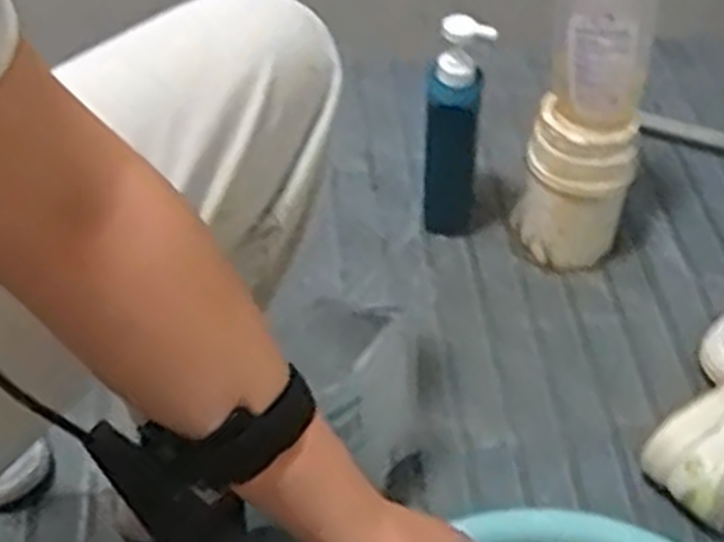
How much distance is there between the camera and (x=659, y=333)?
97.1 cm

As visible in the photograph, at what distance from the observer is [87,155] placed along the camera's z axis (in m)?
0.403

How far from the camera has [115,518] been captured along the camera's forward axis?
33.70 inches

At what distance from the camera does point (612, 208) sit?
1034 millimetres

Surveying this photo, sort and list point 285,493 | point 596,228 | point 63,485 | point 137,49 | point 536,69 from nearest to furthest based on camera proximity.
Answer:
point 285,493, point 137,49, point 63,485, point 596,228, point 536,69

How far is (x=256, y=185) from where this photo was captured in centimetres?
63.2

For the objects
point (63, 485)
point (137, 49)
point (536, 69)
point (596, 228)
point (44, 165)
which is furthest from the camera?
point (536, 69)

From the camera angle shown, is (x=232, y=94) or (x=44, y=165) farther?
(x=232, y=94)

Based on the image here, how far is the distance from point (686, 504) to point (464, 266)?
0.352 meters

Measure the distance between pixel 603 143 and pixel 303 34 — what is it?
0.413m

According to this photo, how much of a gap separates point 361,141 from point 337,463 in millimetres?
694

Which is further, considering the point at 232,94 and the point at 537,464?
the point at 537,464

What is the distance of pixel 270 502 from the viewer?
1.598 feet

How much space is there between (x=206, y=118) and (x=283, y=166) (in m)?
0.061

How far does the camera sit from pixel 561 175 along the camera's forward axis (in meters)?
0.956

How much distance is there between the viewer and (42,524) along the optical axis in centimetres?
84.9

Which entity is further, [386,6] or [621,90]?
[386,6]

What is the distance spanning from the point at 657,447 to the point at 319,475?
1.439 feet

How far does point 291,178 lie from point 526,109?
69.8 cm

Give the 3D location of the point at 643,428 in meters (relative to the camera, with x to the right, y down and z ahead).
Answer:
(0.273, 0.152, 0.896)

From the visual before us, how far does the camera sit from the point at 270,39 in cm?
61.0

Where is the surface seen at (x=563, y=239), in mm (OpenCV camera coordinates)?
(221, -35, 1013)

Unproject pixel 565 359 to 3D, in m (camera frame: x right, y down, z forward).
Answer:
(0.209, 0.091, 0.954)
